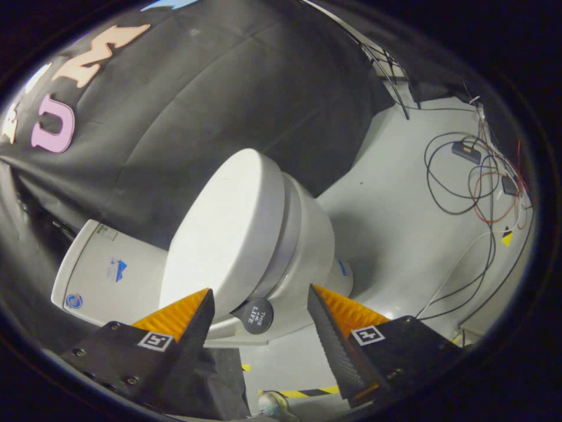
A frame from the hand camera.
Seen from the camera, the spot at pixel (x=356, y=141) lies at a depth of 26.8 in.
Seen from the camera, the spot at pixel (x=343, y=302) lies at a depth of 4.4 in.
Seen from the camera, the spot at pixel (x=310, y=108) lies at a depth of 21.8 in.
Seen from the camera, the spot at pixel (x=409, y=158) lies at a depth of 20.1 in.
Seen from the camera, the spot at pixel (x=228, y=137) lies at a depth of 22.4 in.
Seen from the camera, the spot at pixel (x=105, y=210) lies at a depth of 23.1 in.
